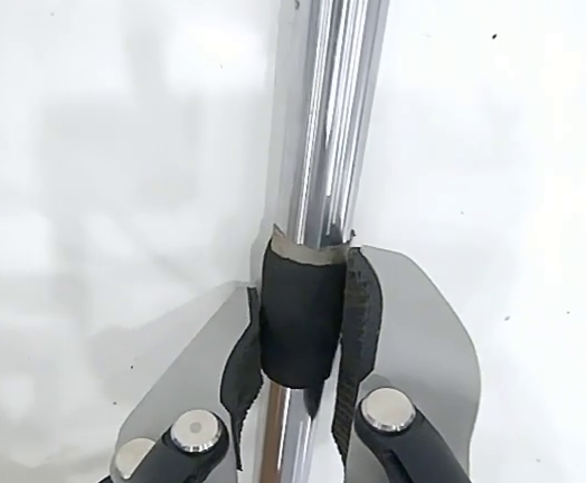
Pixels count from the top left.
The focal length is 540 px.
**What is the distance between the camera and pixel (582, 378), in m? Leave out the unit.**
0.148

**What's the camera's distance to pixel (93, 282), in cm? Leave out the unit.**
12.6

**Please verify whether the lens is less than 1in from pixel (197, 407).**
nope

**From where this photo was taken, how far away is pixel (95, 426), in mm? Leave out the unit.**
146

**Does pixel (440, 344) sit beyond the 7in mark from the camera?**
nope

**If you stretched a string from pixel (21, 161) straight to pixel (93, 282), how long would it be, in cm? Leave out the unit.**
3.0

